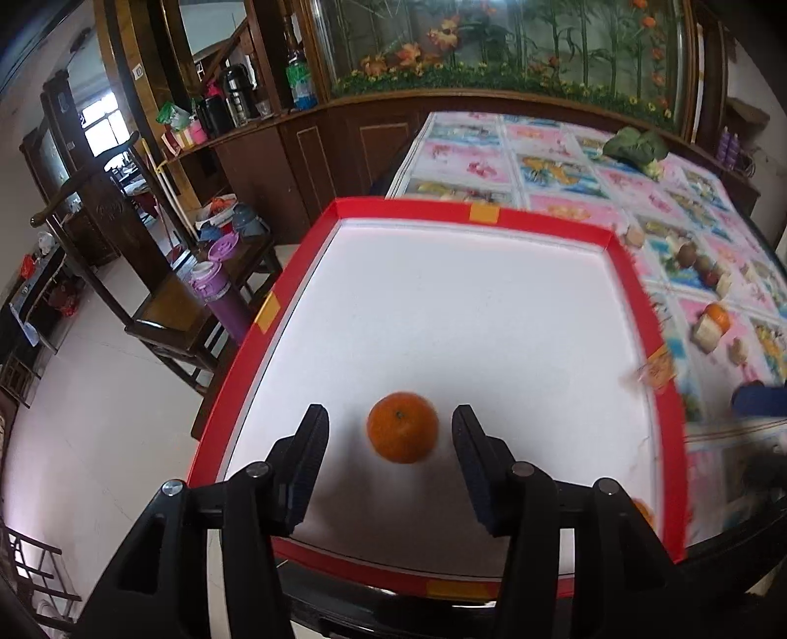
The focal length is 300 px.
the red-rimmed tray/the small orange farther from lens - the red-rimmed tray
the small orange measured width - 0.032m
